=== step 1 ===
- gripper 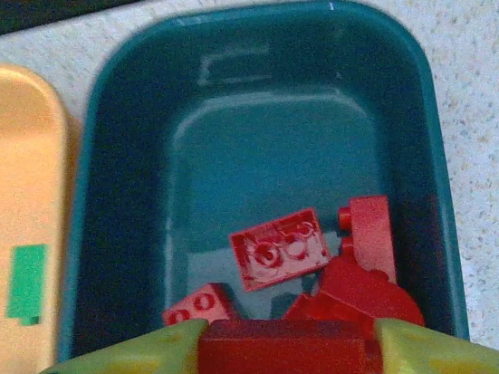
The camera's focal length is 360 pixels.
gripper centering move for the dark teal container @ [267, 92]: Left 1.4 centimeters / up 3.6 centimeters.
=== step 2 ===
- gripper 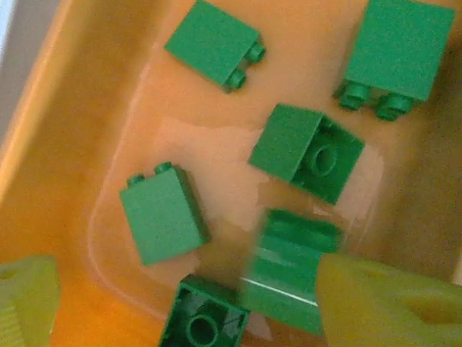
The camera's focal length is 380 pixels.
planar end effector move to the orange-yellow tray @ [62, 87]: Left 5.2 centimeters / up 1.6 centimeters.
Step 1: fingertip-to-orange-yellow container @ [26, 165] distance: 24.0 centimeters.
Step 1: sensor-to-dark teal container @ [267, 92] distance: 22.7 centimeters.
